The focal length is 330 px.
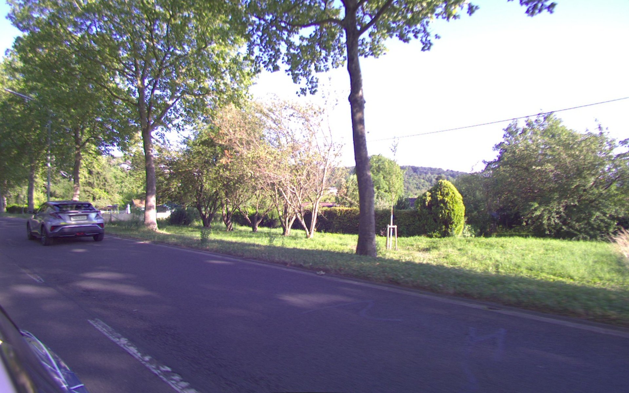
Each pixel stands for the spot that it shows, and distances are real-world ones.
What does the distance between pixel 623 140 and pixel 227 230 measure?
29830 millimetres

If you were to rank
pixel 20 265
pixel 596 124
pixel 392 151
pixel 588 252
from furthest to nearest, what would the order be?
pixel 596 124
pixel 392 151
pixel 588 252
pixel 20 265

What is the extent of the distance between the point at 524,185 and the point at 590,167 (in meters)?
4.11

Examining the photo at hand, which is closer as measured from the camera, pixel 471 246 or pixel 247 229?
pixel 471 246

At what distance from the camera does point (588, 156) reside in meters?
21.7

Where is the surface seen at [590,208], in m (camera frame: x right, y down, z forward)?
(19.73, 0.87, 22.94)

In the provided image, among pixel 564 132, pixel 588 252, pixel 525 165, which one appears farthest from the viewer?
pixel 525 165

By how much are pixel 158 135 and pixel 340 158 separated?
536 inches

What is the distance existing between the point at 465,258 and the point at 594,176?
13108mm

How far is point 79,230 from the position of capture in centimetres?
1039

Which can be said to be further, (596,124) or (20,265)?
(596,124)

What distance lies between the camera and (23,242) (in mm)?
12077

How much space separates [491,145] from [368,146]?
33.8 metres

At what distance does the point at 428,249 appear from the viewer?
18178 millimetres

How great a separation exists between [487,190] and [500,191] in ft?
3.26

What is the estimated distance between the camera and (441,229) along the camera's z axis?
2299 cm

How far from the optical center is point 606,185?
2382 cm

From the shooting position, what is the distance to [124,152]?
99.5ft

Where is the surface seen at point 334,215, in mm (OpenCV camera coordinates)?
(2157, 1740, 28243)

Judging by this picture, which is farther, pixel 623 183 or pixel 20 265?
pixel 623 183

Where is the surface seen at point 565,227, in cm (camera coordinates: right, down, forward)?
(2031, 250, 2590)

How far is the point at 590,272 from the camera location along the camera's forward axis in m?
11.3

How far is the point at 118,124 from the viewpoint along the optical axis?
23927 millimetres
